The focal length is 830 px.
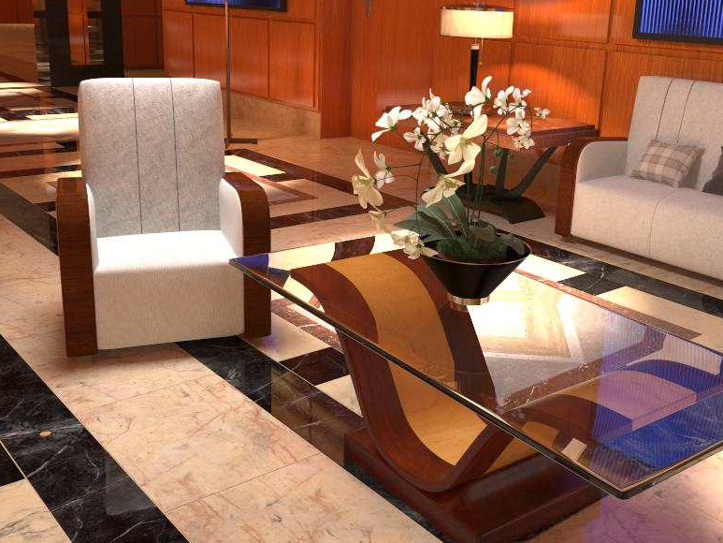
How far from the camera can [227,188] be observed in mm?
3262

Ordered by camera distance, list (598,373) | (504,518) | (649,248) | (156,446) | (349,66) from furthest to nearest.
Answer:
(349,66)
(649,248)
(156,446)
(504,518)
(598,373)

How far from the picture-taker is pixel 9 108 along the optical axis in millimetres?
8962

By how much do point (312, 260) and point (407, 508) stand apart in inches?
32.9

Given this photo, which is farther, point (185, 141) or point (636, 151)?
point (636, 151)

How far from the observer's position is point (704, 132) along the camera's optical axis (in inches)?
170

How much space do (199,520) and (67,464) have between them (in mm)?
491

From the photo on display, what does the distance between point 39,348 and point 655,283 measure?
2.81m

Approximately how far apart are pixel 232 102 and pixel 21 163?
120 inches

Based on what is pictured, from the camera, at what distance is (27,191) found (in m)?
5.48

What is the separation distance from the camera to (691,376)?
192 cm

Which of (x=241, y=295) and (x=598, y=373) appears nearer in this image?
(x=598, y=373)

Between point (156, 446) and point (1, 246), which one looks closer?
point (156, 446)

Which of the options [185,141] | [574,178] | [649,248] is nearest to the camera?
[185,141]

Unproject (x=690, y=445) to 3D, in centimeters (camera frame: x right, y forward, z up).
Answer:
(65, 163, -34)

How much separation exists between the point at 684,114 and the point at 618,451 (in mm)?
3291

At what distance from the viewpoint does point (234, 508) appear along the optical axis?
2.25m

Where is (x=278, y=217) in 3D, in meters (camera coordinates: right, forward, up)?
(-0.50, 5.03, 0.33)

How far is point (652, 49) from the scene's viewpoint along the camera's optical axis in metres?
4.81

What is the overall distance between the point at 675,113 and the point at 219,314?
2796 millimetres

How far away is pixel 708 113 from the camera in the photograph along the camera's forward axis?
169 inches

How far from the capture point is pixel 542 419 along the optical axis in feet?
5.62

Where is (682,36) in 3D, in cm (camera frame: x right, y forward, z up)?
(182, 456, 133)
